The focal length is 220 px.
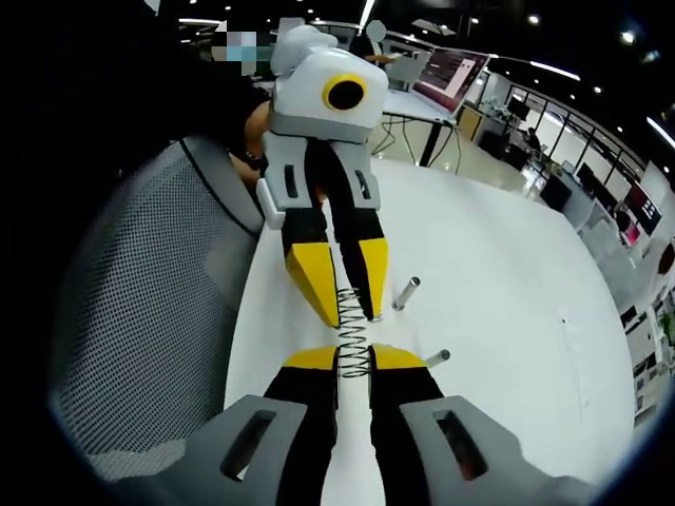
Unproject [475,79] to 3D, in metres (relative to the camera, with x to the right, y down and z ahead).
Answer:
(0.350, -0.464, 0.393)

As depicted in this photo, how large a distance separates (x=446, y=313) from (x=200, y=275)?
12.37 inches

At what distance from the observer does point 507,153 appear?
3.278 metres

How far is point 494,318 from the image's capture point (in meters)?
0.279

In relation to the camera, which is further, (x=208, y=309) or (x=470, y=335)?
(x=470, y=335)

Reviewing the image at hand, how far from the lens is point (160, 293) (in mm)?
158

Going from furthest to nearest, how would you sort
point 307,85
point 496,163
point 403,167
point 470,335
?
1. point 496,163
2. point 403,167
3. point 470,335
4. point 307,85

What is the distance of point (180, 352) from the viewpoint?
16.6 centimetres

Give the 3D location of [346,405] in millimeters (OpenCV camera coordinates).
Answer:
(1, 154, 185)

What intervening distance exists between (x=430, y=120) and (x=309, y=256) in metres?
0.564

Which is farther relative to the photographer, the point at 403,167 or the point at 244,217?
the point at 403,167

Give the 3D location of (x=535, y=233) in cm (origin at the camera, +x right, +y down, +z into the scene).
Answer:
(56.6, -5.3, 49.0)

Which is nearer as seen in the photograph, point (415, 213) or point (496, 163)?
point (415, 213)

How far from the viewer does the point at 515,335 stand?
0.262 m

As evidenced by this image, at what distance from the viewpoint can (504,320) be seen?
0.916ft

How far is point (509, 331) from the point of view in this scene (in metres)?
0.266

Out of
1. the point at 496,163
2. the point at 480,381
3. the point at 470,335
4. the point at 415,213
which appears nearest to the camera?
the point at 480,381

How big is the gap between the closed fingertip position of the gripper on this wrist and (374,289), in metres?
0.042

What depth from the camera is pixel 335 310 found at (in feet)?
0.381

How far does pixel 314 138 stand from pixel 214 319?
8.88 inches

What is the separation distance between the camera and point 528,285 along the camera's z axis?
34.2 centimetres

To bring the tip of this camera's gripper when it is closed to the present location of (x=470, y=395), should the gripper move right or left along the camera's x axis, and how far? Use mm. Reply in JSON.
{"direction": "right", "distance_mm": 148}

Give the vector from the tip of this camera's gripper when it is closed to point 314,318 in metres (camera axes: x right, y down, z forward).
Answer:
(-0.040, 0.016, 0.122)

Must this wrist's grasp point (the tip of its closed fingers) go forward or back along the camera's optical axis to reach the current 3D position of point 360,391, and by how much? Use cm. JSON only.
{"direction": "forward", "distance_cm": 7.2}

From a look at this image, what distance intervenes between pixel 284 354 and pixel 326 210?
9.88 inches

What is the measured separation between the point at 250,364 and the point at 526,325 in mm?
420

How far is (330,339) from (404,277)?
0.139m
